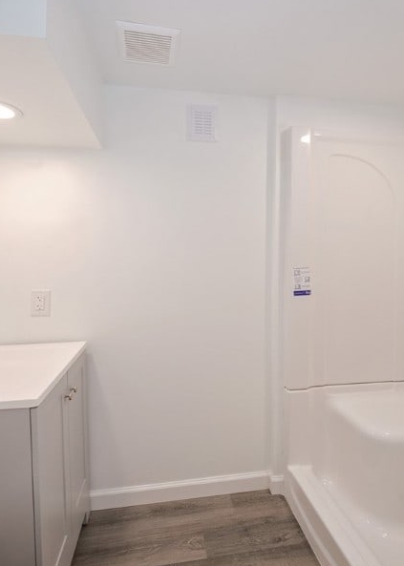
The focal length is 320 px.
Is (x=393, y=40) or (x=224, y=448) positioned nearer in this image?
(x=393, y=40)

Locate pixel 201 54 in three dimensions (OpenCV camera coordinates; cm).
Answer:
(0, -109, 151)

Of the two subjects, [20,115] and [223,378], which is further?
[223,378]

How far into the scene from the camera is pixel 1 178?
1.72 m

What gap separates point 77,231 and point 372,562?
79.1 inches

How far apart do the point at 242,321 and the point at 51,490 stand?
1.23 m

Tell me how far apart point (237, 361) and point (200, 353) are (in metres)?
0.24

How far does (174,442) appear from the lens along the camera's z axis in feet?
6.33

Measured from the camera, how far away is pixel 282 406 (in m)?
1.93

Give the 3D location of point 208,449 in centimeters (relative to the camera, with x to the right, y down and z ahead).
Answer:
(4, 102, 197)

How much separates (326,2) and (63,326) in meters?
1.92

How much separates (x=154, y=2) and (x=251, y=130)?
0.86 metres

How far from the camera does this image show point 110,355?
1854 mm

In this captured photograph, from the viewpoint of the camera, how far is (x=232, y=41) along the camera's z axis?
142cm

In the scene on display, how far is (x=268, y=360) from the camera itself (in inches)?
78.0

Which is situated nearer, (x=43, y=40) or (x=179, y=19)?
(x=43, y=40)

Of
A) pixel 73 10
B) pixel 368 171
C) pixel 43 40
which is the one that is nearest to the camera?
pixel 43 40

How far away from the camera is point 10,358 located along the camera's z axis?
157cm

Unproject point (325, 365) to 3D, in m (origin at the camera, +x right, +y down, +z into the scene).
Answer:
(0.74, 0.49, 1.90)

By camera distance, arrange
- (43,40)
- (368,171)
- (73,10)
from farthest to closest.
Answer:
(368,171) > (73,10) > (43,40)

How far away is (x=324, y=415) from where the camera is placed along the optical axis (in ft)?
6.18

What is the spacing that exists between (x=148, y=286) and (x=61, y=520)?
112 cm

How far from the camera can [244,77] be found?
5.57 feet
